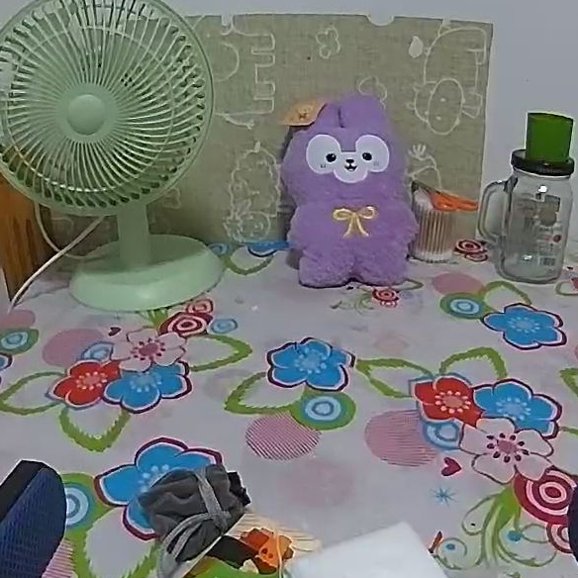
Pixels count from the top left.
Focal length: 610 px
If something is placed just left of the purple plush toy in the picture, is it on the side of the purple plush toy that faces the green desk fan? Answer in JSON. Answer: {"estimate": "yes"}
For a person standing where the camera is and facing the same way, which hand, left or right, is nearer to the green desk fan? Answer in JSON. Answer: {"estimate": "left"}
